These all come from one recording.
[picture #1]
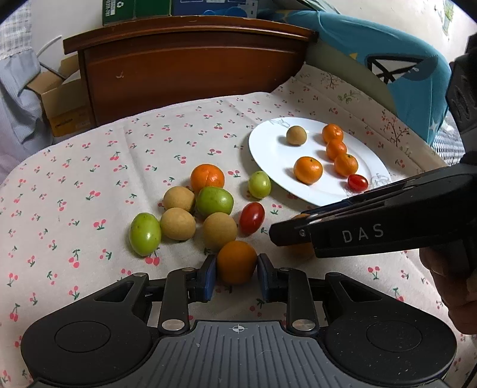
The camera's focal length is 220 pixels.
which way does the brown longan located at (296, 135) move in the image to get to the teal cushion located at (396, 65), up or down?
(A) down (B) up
(B) up
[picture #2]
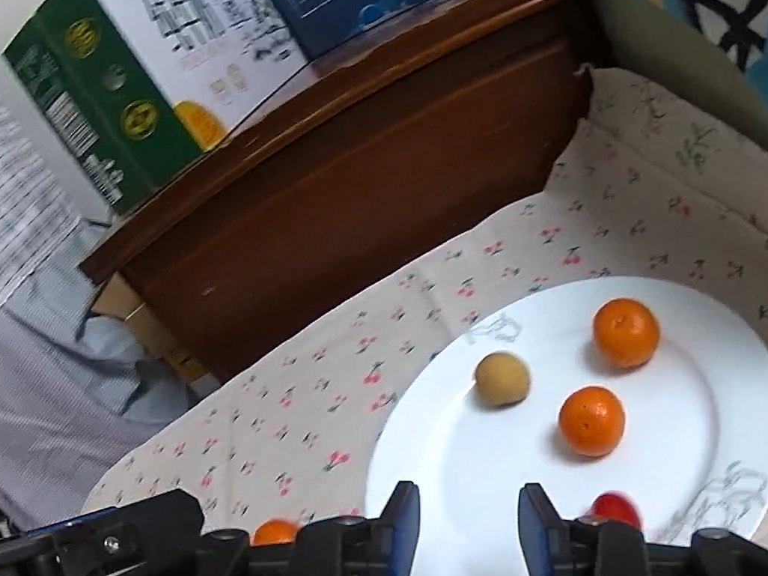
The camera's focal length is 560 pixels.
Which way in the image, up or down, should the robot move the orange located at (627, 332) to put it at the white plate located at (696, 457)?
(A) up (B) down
(B) down
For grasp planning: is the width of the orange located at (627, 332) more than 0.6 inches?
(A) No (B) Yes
(B) Yes
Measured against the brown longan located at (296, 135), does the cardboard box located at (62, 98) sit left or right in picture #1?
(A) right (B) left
(B) left
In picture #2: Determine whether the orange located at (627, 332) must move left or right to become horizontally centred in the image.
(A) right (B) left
(B) left
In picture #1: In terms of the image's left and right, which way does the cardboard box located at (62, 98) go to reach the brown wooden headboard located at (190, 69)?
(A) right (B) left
(A) right
